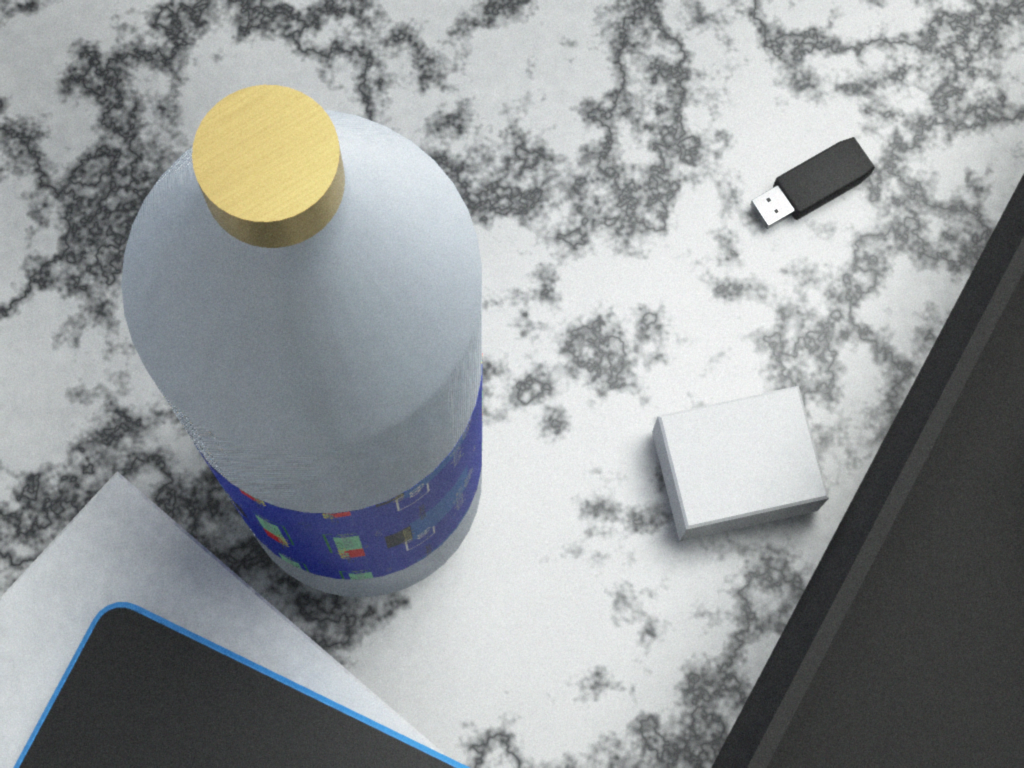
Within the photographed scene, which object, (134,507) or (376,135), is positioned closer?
(376,135)

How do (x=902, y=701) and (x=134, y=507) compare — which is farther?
(x=902, y=701)

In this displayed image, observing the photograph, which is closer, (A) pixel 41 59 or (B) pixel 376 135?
(B) pixel 376 135

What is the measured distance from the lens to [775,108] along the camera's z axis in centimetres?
71.8

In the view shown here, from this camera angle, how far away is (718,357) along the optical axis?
69.2 cm

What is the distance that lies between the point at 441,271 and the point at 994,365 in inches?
12.64

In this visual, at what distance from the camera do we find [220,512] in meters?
0.674

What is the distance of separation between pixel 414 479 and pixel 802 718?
213mm

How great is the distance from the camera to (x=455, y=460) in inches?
21.21

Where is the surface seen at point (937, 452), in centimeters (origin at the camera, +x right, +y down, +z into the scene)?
(15.6, 2.5, 68.0)

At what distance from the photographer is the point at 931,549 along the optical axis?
67.1 centimetres

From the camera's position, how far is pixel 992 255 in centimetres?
65.2

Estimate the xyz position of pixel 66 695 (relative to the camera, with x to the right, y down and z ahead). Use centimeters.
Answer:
(-14.0, 9.8, 58.5)

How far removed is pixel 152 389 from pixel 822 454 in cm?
24.8

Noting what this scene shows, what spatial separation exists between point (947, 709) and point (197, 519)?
0.277 m

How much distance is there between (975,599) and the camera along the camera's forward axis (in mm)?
666

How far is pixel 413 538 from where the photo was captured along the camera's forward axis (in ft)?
1.927
